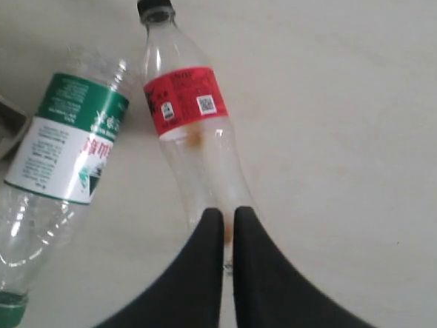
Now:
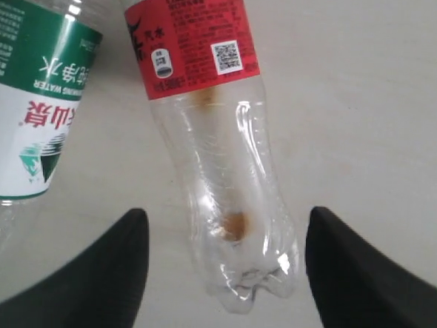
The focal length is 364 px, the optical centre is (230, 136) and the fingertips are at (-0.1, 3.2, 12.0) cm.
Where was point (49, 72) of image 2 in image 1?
[99, 120]
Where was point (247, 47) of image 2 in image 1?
[218, 99]
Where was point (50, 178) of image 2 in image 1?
[93, 193]
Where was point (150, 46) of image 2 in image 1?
[160, 102]
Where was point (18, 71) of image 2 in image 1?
[82, 119]
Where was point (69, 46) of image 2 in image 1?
[111, 105]
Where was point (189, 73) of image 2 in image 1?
[184, 114]
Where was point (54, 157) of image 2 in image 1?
[96, 179]
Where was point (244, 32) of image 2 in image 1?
[216, 92]
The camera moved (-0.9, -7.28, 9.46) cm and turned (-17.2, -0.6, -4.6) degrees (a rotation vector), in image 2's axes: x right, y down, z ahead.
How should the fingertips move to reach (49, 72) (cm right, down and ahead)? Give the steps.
In image 1: (99, 120)
Lens distortion: small
Without the rotation = (99, 120) rotated by (17.2, 0.6, 4.6) degrees = (101, -5)
Parallax in y = -5 - 72 = -77 px
Pixels from centre = -5 - 136 = -141 px
Depth = (focal length · move down - pixels from centre · move ahead) / parallax = (364 · (-7.28) - (-141) · 9.46) / (-77) = (-2649.92 - (-1333.86)) / (-77) = -1316.06 / (-77) = 17.1 cm
Right of the camera = (x - centre x) · depth / focal length = (49 - 230) · 17.1 / 364 = -8.5 cm
Down from the camera = (y - centre y) · depth / focal length = (72 - 136) · 17.1 / 364 = -3.0 cm
From the fingertips = (right, down, depth) - fingertips = (-8.5, -3.0, 17.1) - (-0.1, 3.2, 12.0) = (-8.4, -6.2, 5.1) cm
Between the fingers? no
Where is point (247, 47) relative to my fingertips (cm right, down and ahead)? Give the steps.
In image 1: (218, 99)
Lens distortion: small
Without the rotation = (218, 99) rotated by (17.2, 0.6, 4.6) degrees = (229, -19)
Parallax in y = -19 - 47 = -66 px
Pixels from centre = -19 - 136 = -155 px
Depth = (focal length · move down - pixels from centre · move ahead) / parallax = (364 · (-7.28) - (-155) · 9.46) / (-66) = (-2649.92 - (-1466.3)) / (-66) = -1183.62 / (-66) = 17.9 cm
Right of the camera = (x - centre x) · depth / focal length = (247 - 230) · 17.9 / 364 = 0.8 cm
Down from the camera = (y - centre y) · depth / focal length = (47 - 136) · 17.9 / 364 = -4.4 cm
From the fingertips = (right, down, depth) - fingertips = (0.8, -4.4, 17.9) - (-0.1, 3.2, 12.0) = (0.9, -7.6, 5.9) cm
Between the fingers? no
